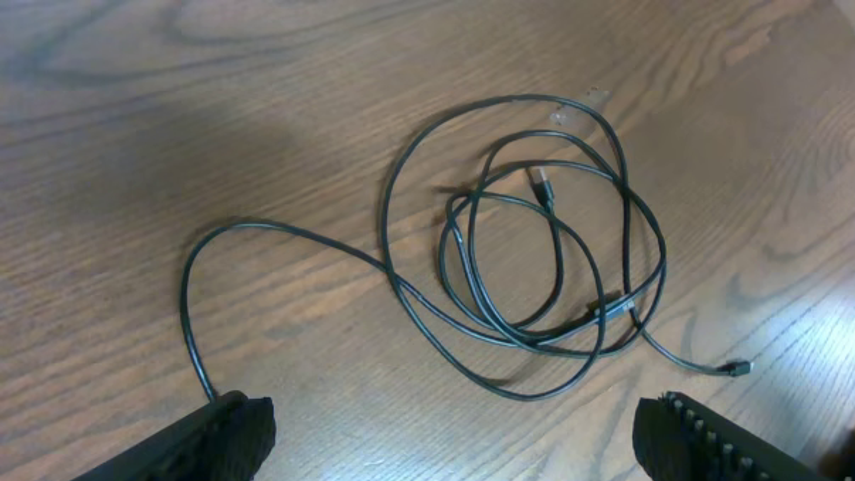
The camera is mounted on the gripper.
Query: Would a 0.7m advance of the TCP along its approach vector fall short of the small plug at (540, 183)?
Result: nope
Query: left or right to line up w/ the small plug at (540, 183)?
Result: right
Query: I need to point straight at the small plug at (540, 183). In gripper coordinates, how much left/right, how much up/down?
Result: right: 0.073m; down: 0.048m
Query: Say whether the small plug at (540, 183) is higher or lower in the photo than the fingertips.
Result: higher
